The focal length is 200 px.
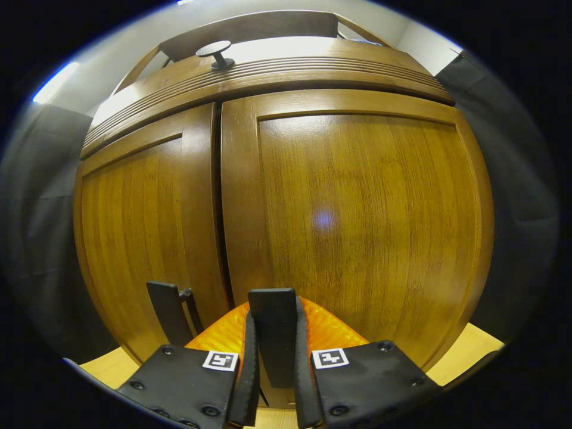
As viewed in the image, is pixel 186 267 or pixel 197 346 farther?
pixel 186 267

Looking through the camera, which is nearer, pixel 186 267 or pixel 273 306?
pixel 273 306

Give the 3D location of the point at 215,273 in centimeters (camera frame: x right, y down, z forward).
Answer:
(-6.0, 5.7, 14.9)

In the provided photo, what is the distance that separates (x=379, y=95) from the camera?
137 mm

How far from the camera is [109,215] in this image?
0.160 metres

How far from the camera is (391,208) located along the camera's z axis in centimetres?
13.7

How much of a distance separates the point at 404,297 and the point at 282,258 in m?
0.121

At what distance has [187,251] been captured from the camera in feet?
0.496

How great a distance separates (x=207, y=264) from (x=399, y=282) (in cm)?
16.9

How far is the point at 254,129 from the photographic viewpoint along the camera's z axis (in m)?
0.147

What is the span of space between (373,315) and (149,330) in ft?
0.882

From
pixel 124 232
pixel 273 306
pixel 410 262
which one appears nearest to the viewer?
pixel 273 306

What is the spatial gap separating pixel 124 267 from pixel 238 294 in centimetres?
15.1

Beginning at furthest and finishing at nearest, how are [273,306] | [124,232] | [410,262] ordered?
[124,232] → [410,262] → [273,306]

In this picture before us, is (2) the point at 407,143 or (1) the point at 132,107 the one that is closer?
(2) the point at 407,143

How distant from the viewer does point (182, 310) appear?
0.117 meters

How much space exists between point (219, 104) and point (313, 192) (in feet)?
0.461

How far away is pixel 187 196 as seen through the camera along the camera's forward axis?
5.99 inches

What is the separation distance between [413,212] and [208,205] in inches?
6.79

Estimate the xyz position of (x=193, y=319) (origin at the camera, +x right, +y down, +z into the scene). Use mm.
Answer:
(-90, 118, 145)

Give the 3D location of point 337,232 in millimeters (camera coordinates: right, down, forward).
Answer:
(39, 15, 141)

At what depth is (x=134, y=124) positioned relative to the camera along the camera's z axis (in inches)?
6.12

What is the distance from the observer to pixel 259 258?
145 millimetres
